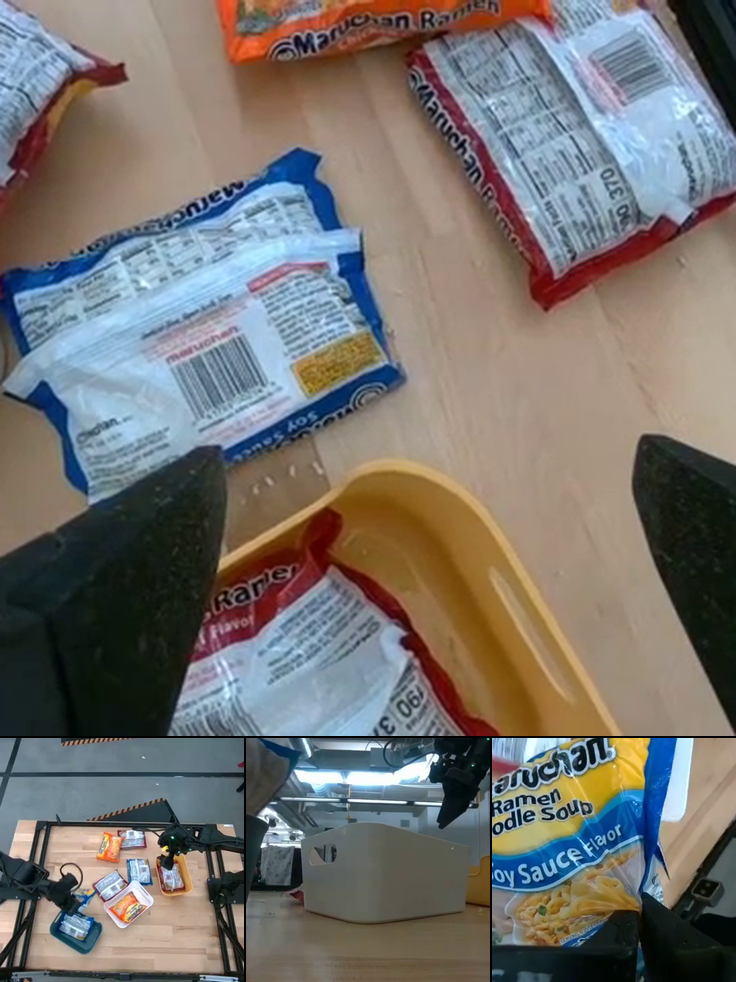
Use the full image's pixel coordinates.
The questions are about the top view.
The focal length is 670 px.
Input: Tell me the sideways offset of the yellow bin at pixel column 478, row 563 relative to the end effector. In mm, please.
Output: 28 millimeters right.
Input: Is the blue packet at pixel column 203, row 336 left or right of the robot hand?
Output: Left.
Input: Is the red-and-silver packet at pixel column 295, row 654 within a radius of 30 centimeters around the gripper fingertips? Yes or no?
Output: Yes.
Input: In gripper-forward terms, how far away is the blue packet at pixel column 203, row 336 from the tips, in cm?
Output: Roughly 14.1 centimeters.
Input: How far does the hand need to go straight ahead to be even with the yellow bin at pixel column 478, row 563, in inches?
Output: Roughly 3.6 inches.
